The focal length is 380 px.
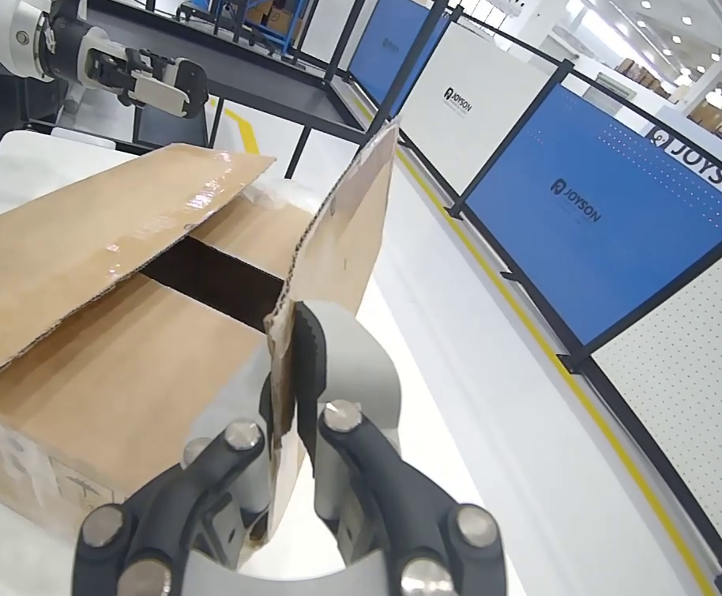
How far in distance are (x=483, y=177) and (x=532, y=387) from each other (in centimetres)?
171.0

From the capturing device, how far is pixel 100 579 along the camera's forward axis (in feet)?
0.178

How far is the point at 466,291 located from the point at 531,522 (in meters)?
1.246

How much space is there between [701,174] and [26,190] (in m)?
2.648

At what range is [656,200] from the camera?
2100 millimetres

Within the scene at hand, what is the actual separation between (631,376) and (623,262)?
604mm

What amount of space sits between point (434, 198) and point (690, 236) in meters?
1.630

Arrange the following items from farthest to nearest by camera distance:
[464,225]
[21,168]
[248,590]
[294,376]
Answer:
[464,225] → [21,168] → [294,376] → [248,590]

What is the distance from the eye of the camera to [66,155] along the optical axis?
51.9cm

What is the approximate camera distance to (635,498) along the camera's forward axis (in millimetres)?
1770

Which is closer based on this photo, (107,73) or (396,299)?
(107,73)

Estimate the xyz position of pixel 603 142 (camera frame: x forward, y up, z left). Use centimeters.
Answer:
(234.5, 87.2, -137.9)

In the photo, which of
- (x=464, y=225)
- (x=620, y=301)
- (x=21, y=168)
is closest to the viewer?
(x=21, y=168)

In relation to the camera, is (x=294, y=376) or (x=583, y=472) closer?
(x=294, y=376)

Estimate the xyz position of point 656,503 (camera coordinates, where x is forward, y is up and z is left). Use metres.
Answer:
(1.817, -0.945, -1.345)

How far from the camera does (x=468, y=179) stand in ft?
10.078

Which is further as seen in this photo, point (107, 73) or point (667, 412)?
point (667, 412)

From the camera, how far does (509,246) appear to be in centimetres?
281.1

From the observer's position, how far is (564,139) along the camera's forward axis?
253.5cm

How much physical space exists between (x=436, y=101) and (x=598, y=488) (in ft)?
9.747

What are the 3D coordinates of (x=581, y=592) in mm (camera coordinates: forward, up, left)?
(1273, -973, -729)

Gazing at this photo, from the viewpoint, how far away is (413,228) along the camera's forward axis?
2.565 meters

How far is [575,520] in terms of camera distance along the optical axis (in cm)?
148.7
